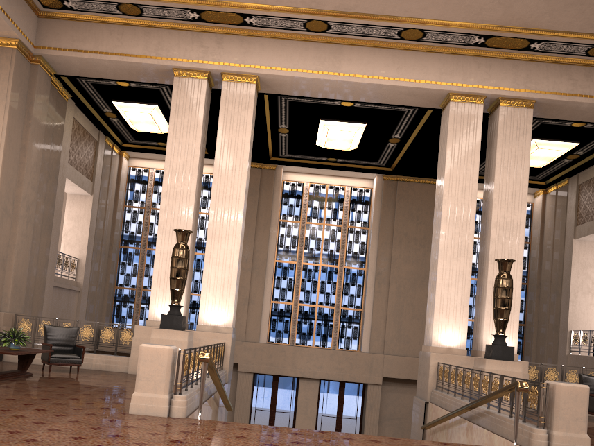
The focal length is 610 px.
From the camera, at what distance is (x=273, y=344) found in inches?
725

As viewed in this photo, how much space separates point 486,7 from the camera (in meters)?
11.7

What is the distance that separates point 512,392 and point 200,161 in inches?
311

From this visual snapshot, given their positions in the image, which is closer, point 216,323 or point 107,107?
point 216,323

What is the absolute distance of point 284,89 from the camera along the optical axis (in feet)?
45.0

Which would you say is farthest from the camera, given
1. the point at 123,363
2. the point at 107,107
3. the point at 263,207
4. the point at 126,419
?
the point at 263,207

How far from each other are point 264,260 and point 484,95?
8.72 meters

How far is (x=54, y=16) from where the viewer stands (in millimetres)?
13109

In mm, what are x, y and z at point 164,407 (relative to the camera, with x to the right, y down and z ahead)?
(-1523, 2113, 6804)

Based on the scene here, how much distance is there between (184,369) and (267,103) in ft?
30.1

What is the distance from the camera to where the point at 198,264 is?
64.9ft

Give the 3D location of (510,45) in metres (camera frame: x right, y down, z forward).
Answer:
(4.27, -3.52, 12.82)

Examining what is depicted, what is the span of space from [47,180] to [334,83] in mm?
6899

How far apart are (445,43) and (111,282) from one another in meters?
12.2

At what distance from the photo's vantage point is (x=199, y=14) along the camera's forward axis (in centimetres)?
1266

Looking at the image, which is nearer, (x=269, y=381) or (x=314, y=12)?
(x=314, y=12)

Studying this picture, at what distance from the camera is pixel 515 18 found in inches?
472

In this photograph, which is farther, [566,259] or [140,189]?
[140,189]

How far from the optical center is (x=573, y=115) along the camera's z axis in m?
13.7

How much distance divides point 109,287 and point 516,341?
40.7ft

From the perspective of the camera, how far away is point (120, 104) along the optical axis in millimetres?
15742

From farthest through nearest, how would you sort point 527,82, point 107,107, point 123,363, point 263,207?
1. point 263,207
2. point 107,107
3. point 527,82
4. point 123,363

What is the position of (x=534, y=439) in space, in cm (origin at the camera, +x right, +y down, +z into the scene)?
(275, 250, 691)
